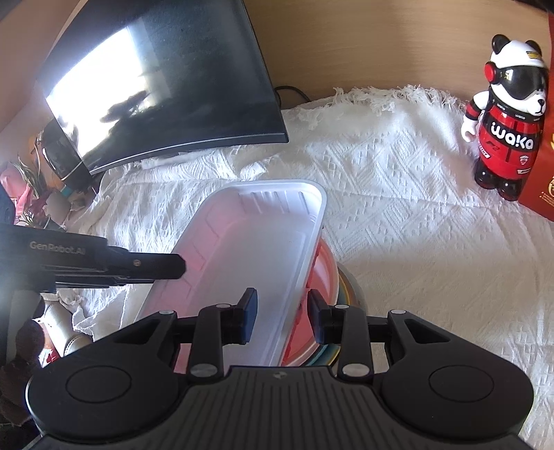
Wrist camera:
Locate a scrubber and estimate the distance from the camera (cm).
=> not in the image
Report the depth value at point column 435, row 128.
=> about 33.2 cm
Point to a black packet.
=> can't see any black packet
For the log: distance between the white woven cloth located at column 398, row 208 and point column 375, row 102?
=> about 17.5 cm
